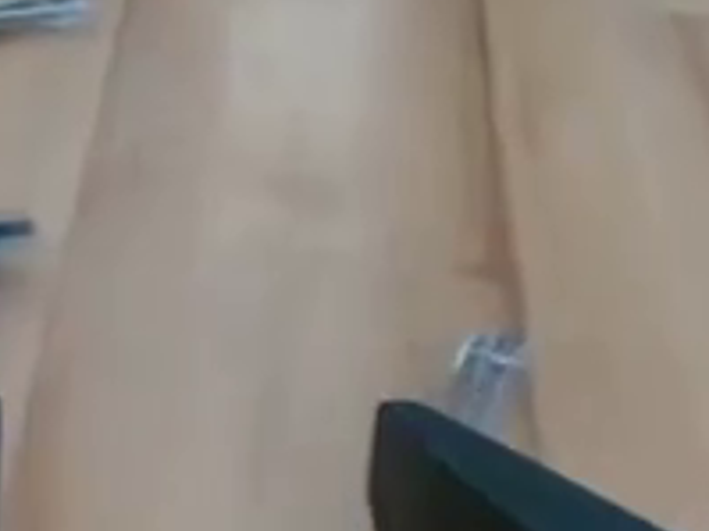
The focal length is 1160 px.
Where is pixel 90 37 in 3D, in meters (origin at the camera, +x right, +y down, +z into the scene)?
(-0.102, -0.088, 0.435)

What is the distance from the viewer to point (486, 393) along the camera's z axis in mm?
313

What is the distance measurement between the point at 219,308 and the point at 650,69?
177 millimetres

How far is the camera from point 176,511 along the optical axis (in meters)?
0.296

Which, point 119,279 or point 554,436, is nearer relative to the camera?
point 554,436

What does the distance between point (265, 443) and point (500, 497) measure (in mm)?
229

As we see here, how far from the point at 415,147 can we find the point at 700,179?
0.281 feet

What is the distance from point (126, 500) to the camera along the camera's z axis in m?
0.296

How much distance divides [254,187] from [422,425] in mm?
283

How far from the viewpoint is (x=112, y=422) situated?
1.027ft

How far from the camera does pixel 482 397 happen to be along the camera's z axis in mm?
311

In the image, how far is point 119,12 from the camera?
0.447 meters

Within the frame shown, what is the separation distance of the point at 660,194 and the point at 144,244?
15.8cm

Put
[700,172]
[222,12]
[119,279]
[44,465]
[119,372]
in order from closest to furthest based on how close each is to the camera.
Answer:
[44,465] → [119,372] → [119,279] → [700,172] → [222,12]

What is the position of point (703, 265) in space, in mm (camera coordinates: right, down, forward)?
(96, 0, 358)

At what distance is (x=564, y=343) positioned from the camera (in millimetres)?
337

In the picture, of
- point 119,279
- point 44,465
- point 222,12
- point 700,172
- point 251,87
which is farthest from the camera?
point 222,12

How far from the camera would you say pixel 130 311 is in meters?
0.340

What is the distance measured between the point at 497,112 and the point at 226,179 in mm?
95

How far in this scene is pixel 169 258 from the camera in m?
0.356

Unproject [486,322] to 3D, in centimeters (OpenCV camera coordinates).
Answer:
(3.5, 1.6, 34.2)

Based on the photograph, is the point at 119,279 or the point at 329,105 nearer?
the point at 119,279
